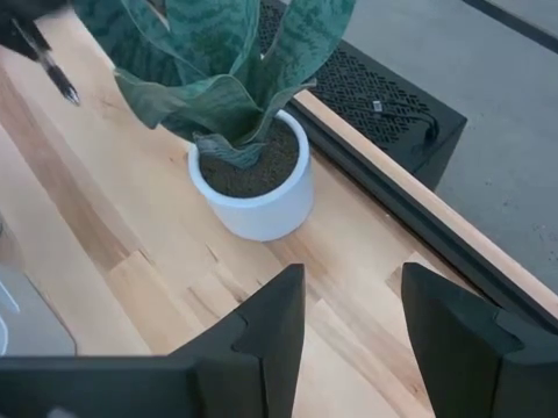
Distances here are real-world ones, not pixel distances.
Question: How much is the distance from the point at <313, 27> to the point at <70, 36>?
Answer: 42.9 cm.

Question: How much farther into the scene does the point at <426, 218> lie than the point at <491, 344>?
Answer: 25.7 cm.

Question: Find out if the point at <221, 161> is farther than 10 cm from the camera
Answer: Yes.

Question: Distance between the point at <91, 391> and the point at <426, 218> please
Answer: 31.3 cm.

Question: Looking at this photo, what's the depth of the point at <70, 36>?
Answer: 51.2 cm.

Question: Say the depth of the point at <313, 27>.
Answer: 21.5 cm.

